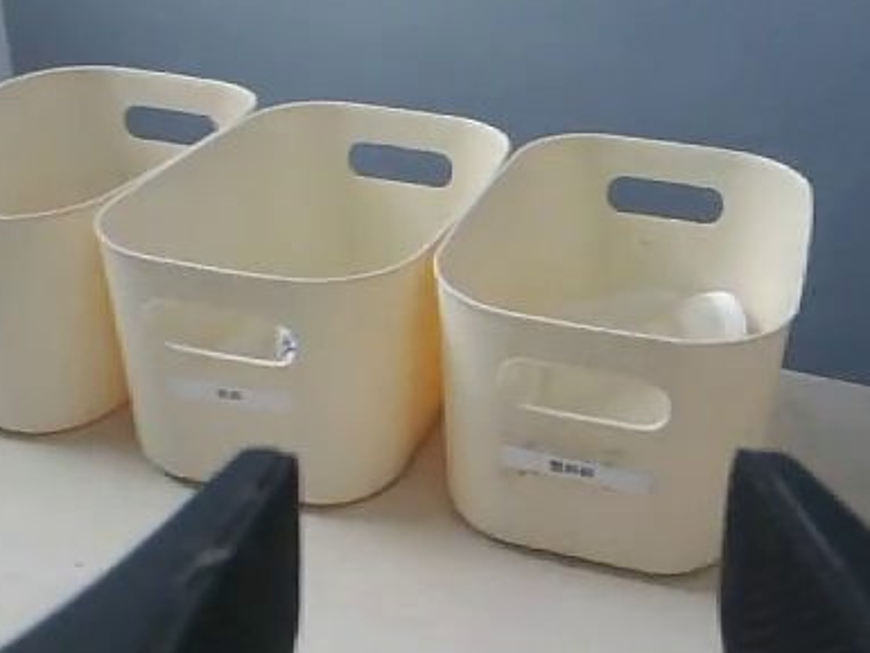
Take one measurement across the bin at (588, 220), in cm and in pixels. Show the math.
Actual size: about 15.6 cm
Edge pixels: (443, 312), (775, 379)
Size in the image = sqrt((775 - 443)^2 + (379 - 312)^2) = 339 px
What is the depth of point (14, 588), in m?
0.531
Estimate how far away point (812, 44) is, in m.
0.941
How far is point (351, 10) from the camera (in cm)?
110.0
